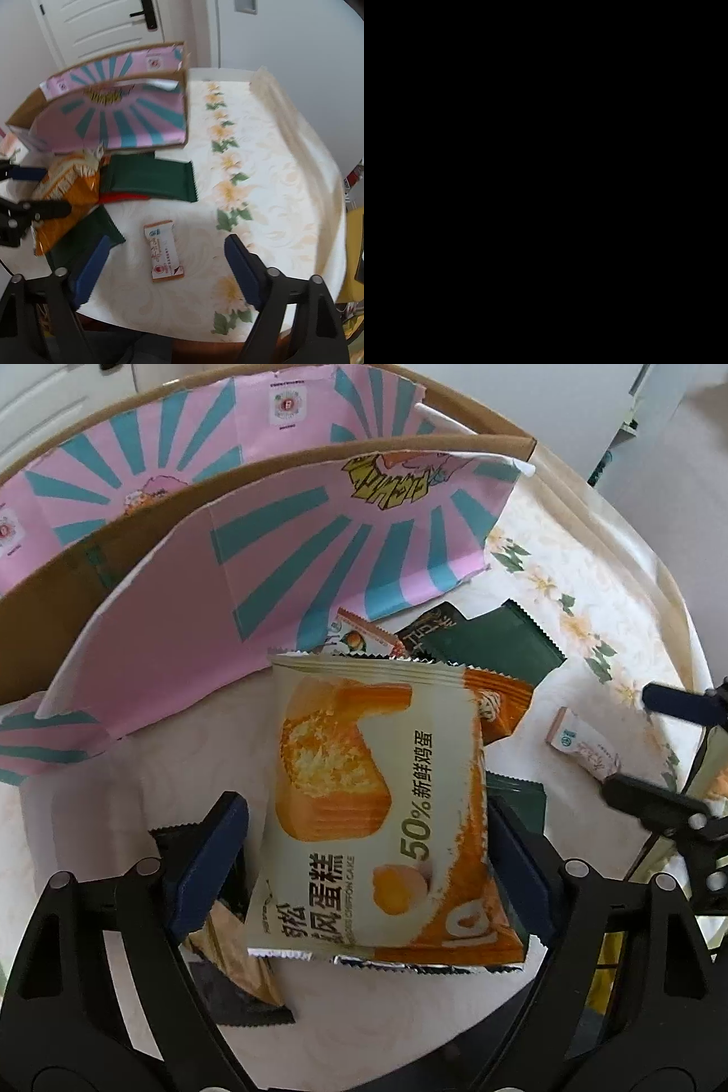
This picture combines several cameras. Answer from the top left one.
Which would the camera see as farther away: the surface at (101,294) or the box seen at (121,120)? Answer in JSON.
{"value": "box seen at (121,120)"}
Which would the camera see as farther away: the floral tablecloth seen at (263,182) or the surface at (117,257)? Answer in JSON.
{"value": "floral tablecloth seen at (263,182)"}
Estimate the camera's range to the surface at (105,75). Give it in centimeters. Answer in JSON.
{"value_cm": 27.0}
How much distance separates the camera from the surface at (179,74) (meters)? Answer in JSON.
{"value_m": 0.138}
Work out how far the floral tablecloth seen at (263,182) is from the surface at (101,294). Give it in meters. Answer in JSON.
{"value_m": 0.204}
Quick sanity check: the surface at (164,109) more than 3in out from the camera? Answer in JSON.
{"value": true}
